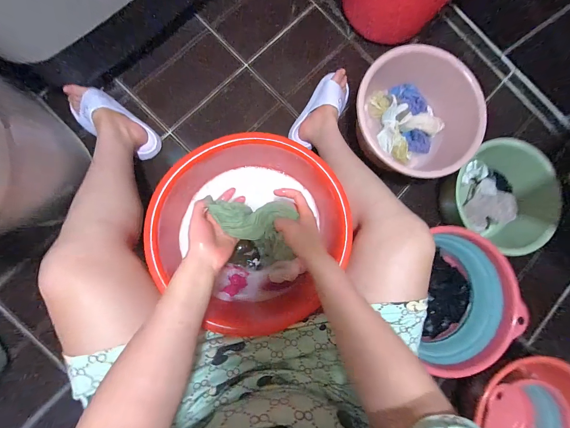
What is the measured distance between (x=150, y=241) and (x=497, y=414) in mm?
1066

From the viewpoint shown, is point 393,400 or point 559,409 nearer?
point 393,400

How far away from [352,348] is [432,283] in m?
0.551

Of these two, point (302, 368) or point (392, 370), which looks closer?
point (392, 370)

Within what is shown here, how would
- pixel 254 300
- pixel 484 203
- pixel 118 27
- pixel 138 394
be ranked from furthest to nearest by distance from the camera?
1. pixel 484 203
2. pixel 118 27
3. pixel 254 300
4. pixel 138 394

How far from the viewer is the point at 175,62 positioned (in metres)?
0.780

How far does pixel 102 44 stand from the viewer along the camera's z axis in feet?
2.149

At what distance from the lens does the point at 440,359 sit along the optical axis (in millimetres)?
732

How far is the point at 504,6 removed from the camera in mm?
847

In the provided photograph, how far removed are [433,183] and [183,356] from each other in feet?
2.606

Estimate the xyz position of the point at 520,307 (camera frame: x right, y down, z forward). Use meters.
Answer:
(0.596, 0.236, 0.667)

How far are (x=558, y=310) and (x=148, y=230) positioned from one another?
1227mm

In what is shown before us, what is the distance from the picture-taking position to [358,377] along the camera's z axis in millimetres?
344

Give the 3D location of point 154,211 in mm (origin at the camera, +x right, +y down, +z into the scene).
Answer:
(-218, -4, 440)

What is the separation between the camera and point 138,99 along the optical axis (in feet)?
2.497

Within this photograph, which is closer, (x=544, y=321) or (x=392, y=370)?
(x=392, y=370)

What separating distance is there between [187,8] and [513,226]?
1.136m

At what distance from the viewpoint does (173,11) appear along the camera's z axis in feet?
2.309

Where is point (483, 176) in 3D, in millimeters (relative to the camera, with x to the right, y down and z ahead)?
(597, -112, 793)

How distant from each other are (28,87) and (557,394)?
4.951 ft

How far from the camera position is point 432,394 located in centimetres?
30.8

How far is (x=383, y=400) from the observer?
1.055ft

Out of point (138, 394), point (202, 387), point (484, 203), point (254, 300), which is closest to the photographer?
point (138, 394)
